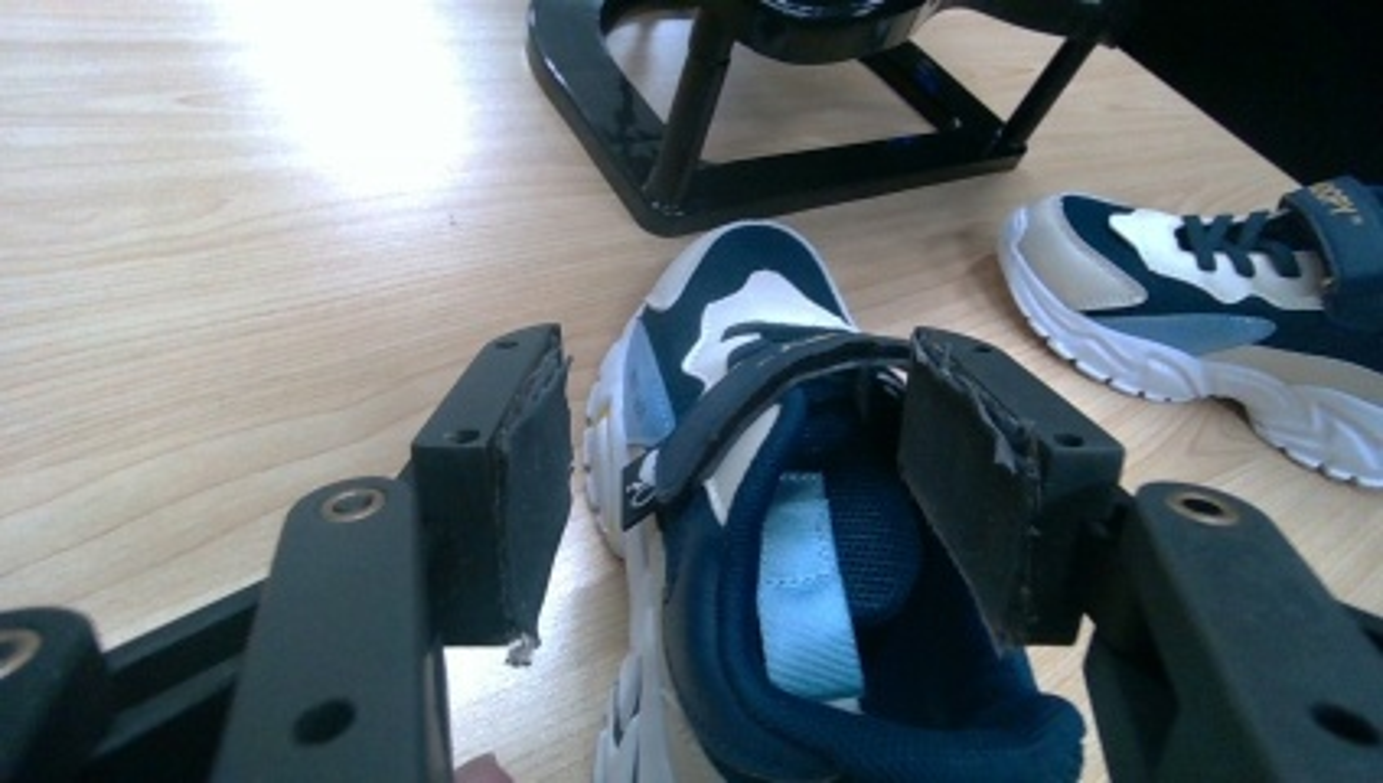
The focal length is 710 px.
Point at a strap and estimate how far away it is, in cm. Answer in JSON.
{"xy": [673, 464], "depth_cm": 15.0}
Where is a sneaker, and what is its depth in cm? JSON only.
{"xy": [820, 670], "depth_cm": 15.2}
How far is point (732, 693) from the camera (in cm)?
11.1
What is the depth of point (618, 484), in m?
0.193
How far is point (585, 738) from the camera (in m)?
0.180
